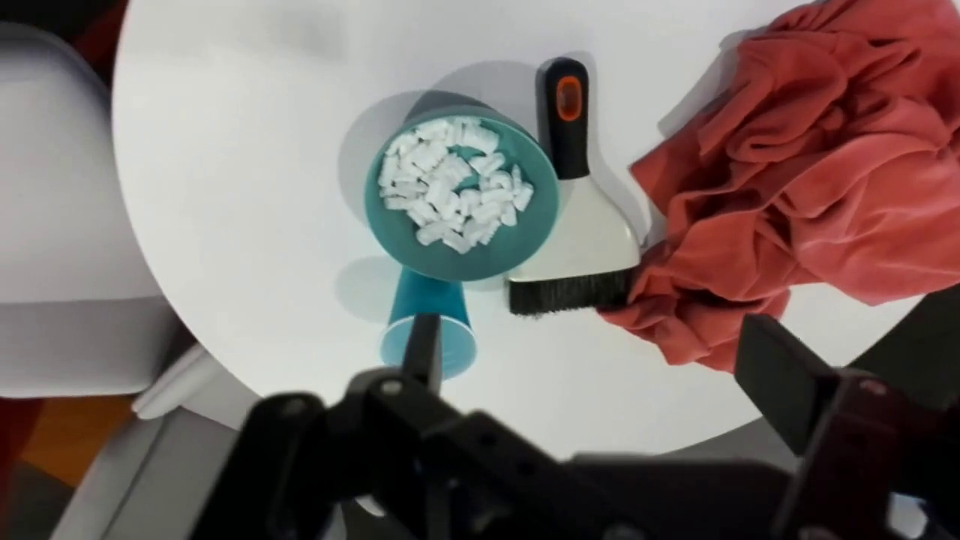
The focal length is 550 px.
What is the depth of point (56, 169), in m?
0.806
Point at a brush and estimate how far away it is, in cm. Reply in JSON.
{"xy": [581, 233], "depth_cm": 55.2}
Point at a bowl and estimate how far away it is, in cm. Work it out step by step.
Pixel: (464, 262)
Endpoints: (396, 260), (526, 131)
Apparent span = sqrt((526 - 396)^2 + (260 - 131)^2) = 183 px
Real span: about 16.7 cm
Distance from the camera = focal length * real span / apparent span = 550 * 16.7 / 183 = 50.2 cm
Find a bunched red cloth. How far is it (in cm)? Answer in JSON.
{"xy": [833, 172], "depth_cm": 44.4}
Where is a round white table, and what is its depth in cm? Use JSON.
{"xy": [247, 172], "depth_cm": 51.8}
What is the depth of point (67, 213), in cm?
85.3
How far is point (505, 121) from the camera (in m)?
0.437
